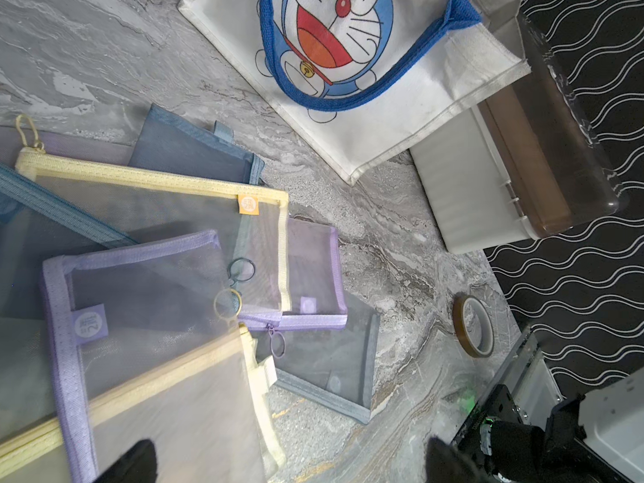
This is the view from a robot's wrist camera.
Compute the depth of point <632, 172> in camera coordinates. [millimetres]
492
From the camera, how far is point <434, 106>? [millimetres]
290
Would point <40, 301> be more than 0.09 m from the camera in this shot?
Yes.
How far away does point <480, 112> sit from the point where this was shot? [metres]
0.382
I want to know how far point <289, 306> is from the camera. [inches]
10.8
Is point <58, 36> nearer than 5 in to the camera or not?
No.
